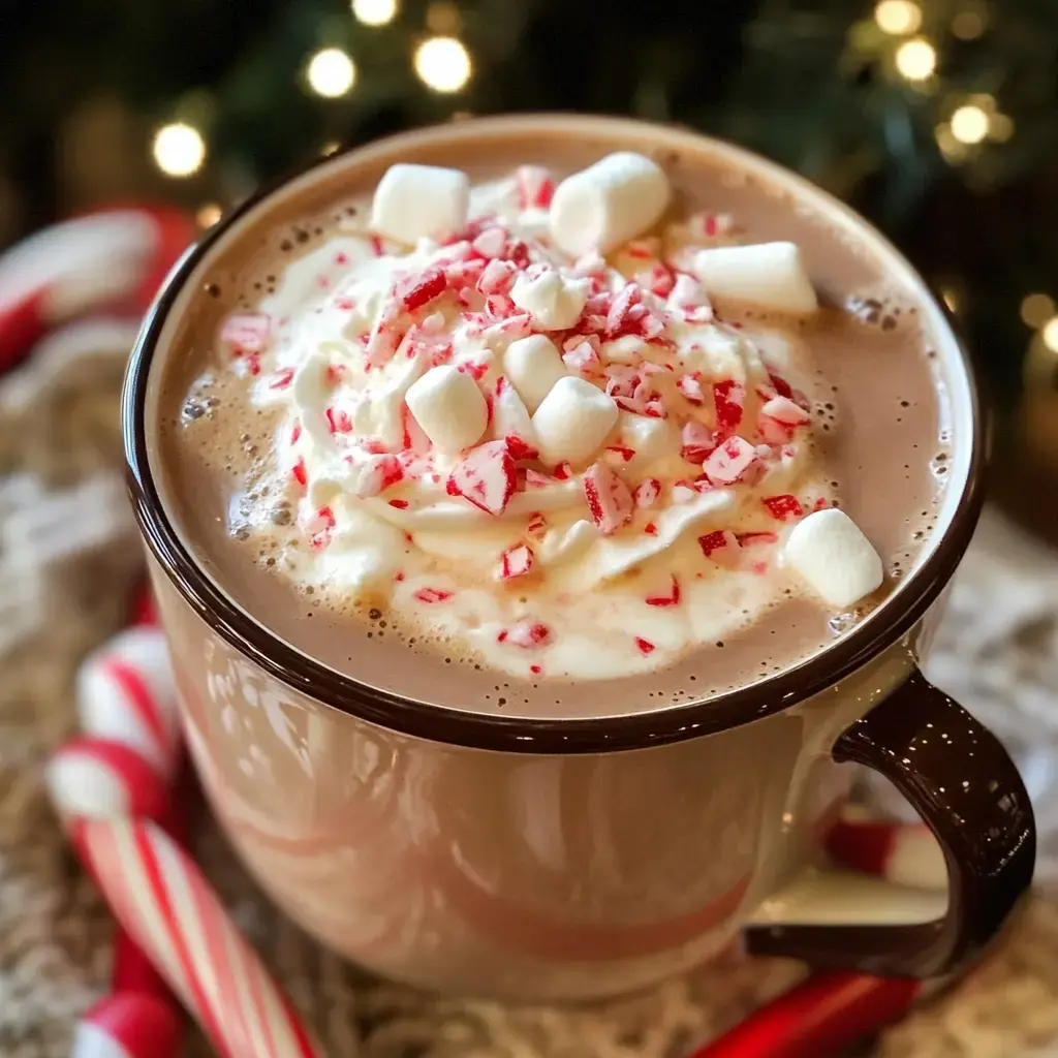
the hot chocolate width - 88mm
the mug near <599, 788> width - 95mm
the red candy flake near <485, 477> → the mug near <599, 788> length - 35mm
the mug near <599, 788> or the marshmallow near <757, 275> in front - The mug
